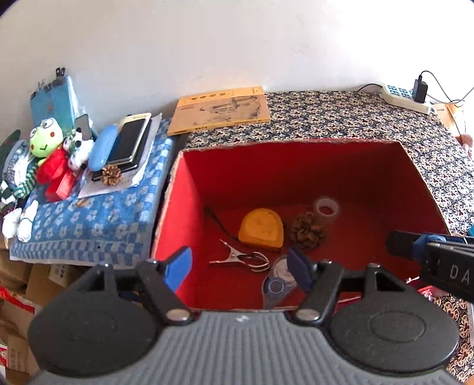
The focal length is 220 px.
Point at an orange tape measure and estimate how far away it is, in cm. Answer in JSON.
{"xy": [260, 228], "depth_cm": 30.0}
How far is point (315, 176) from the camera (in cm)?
29.5
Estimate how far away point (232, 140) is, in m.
0.47
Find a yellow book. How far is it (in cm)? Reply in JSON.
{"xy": [219, 110], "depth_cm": 53.7}
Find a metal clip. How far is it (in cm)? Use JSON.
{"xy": [242, 260], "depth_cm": 28.9}
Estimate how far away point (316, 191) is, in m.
0.32
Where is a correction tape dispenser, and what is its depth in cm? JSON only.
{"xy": [278, 281], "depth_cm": 26.3}
